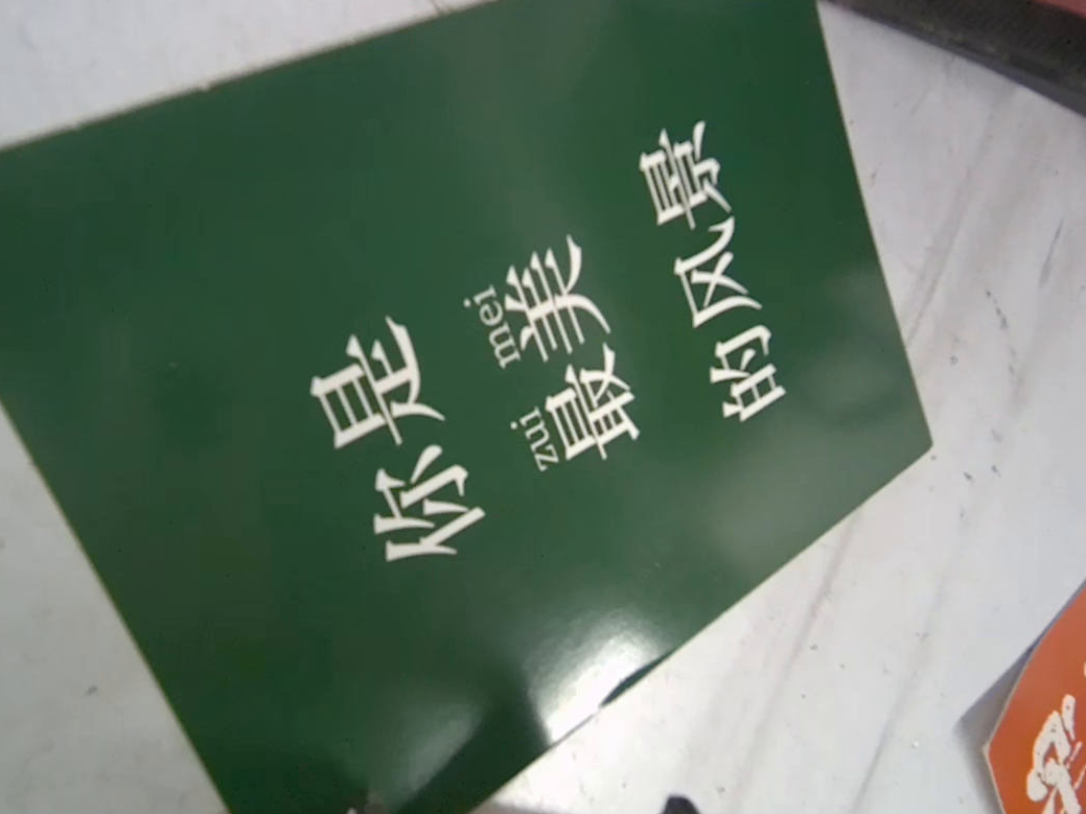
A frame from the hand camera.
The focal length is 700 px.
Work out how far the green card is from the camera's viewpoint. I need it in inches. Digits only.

3.9

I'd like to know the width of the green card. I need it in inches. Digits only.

3.9

